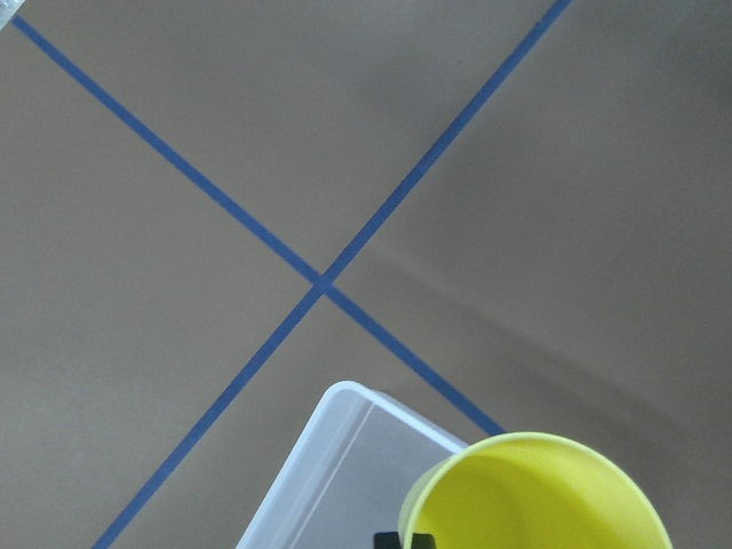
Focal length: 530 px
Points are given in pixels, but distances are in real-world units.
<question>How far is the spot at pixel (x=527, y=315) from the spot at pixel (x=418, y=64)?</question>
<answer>21.5 centimetres</answer>
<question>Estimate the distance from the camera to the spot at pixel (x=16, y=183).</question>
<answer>46.6 centimetres</answer>
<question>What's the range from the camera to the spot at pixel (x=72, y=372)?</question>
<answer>43.0 centimetres</answer>
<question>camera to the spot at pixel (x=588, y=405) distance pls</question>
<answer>36.5 centimetres</answer>
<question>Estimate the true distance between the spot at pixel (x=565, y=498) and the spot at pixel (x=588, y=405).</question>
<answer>16.6 centimetres</answer>
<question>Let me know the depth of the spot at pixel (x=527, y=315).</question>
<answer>38.2 centimetres</answer>
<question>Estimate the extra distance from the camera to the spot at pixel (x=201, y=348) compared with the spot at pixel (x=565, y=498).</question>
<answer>20.0 centimetres</answer>
